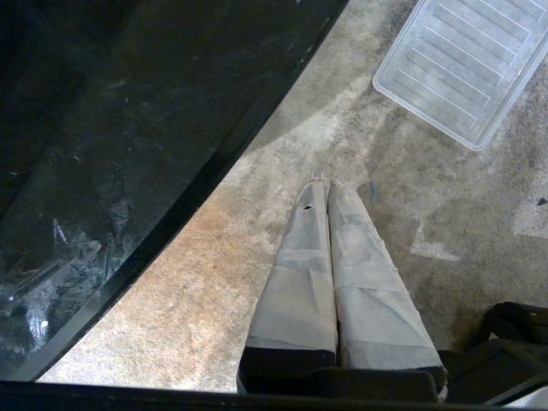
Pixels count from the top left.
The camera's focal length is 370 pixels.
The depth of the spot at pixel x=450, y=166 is 52 cm.
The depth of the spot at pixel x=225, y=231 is 54 cm.
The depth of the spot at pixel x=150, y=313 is 56 cm.
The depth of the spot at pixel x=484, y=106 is 51 cm.
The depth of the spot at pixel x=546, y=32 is 49 cm.
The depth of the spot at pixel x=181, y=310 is 56 cm.
